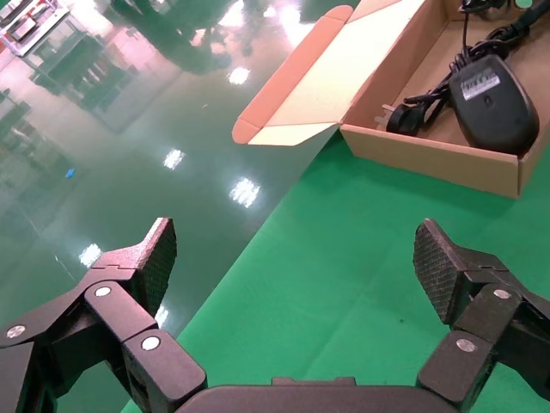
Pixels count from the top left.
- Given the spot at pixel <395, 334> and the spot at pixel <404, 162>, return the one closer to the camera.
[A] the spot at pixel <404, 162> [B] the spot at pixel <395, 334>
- B
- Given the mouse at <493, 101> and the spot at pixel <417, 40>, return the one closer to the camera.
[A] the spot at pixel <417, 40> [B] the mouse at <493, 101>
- B
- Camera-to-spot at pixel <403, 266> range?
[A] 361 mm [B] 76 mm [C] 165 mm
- A
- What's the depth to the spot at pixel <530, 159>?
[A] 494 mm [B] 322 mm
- B
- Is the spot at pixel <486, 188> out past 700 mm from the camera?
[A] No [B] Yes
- A
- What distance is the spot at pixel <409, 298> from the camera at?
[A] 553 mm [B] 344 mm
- B
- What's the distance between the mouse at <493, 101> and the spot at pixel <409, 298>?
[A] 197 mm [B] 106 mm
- A
